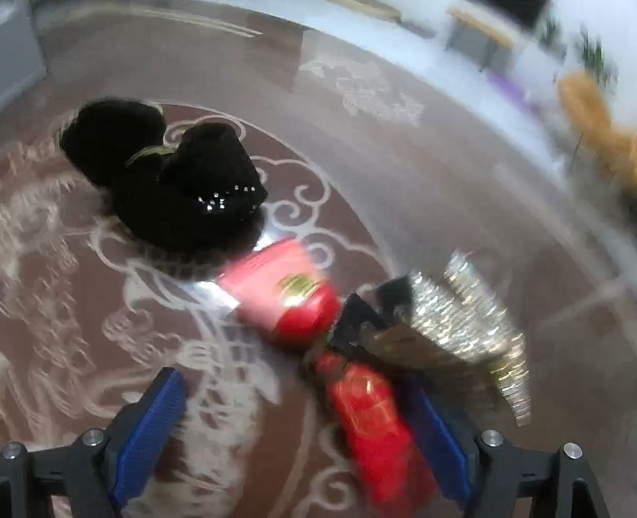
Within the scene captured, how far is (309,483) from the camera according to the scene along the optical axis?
0.385ft

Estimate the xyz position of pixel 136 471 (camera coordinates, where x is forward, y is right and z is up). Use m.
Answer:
(0.060, -0.048, -0.056)

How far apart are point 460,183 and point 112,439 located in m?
0.260

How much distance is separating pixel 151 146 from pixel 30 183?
5.40 inches

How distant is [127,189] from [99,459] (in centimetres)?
13.2

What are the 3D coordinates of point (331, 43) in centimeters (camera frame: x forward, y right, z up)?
(31.7, 2.1, 26.0)

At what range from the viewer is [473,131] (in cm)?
27.3

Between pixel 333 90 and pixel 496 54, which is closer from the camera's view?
pixel 333 90

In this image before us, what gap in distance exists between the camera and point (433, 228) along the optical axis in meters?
0.199

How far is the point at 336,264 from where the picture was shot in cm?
17.4

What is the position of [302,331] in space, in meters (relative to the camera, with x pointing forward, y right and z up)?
(0.125, -0.006, -0.029)

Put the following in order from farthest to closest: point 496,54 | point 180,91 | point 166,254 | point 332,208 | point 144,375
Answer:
point 496,54, point 180,91, point 332,208, point 166,254, point 144,375

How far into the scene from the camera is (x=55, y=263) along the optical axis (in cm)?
14.4

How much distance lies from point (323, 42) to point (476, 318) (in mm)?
355

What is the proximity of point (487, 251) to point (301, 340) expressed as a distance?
0.151 m

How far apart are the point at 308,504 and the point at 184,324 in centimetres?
10.7

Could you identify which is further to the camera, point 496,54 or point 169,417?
point 496,54

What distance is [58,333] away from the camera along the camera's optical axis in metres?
0.126

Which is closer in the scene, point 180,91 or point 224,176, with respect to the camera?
point 224,176

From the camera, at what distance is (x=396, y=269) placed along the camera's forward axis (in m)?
0.179

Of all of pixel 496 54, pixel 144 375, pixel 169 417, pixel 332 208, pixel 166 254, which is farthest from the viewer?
pixel 496 54

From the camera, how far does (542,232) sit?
22.3 cm

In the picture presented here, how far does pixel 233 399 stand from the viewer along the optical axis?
13.1 cm
